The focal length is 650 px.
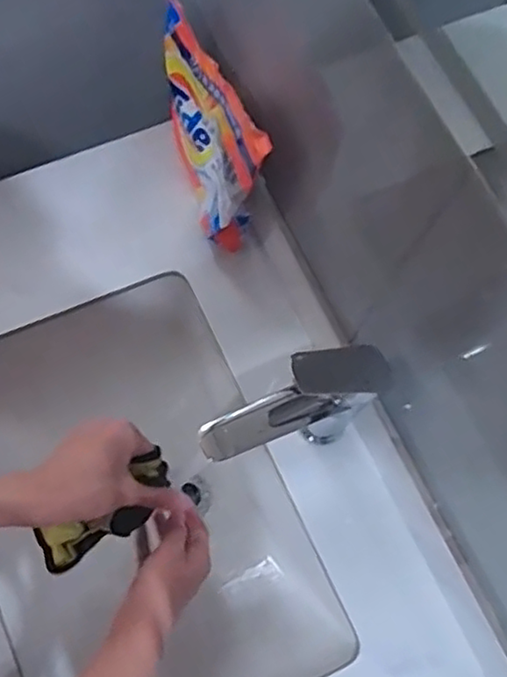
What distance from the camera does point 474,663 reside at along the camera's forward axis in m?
0.604

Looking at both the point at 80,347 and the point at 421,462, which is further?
the point at 421,462

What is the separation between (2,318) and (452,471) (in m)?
0.554

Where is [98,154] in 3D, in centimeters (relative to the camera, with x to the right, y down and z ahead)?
(-17.7, -20.6, 74.9)

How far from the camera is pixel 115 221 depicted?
752mm

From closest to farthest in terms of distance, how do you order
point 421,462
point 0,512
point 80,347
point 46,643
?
point 0,512 → point 46,643 → point 80,347 → point 421,462

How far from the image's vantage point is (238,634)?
2.053 ft

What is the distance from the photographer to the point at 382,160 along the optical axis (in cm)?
85.1

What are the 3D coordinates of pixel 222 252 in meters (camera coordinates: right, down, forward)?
(-0.036, -0.092, 0.727)

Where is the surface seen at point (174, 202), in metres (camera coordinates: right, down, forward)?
(-0.091, -0.150, 0.746)

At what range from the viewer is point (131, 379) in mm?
721

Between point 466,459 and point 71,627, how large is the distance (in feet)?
1.574

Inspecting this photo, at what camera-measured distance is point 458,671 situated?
602 mm

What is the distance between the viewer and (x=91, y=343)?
708 millimetres

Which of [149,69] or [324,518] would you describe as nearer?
[324,518]

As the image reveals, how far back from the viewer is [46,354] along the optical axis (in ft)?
2.275

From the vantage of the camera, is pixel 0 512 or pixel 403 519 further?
pixel 403 519

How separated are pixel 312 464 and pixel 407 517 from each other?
0.345 feet

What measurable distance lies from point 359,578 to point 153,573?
212mm

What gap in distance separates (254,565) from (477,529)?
25.8 cm

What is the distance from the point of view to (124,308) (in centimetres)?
70.8

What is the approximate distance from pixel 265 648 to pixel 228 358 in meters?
0.295

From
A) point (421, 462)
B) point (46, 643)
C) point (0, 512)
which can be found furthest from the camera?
point (421, 462)
